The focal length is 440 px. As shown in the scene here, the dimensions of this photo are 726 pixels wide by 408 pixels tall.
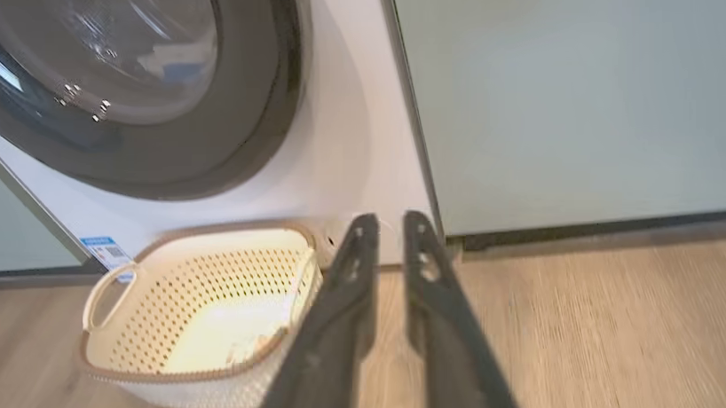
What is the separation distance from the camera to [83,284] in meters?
0.881

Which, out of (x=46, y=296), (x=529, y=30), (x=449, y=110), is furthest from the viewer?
(x=46, y=296)

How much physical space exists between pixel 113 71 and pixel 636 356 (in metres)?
0.685

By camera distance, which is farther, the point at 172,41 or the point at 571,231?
the point at 571,231

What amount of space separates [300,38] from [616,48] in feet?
0.955

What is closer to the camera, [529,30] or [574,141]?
[529,30]

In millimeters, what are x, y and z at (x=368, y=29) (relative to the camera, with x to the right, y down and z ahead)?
(4, -164, 396)

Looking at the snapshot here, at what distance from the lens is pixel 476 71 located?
1.343 ft

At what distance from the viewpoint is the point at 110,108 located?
0.524 meters

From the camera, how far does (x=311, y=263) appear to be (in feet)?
1.784

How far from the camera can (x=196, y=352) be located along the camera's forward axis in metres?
0.653

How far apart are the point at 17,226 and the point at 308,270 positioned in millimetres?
530

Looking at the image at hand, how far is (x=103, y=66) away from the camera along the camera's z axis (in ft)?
1.629

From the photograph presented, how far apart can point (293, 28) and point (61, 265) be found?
68.6 centimetres

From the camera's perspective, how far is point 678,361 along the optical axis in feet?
1.523

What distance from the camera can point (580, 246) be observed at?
608 mm

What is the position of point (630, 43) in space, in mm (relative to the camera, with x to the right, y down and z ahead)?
(246, -148, 368)

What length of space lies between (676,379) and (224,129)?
0.555 meters

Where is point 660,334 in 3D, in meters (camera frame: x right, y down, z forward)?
(0.350, 0.156, 0.492)

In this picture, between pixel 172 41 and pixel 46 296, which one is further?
pixel 46 296

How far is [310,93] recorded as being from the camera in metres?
0.456

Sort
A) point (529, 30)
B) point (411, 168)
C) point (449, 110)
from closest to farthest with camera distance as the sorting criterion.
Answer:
point (529, 30) < point (449, 110) < point (411, 168)

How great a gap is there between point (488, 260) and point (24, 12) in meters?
0.649
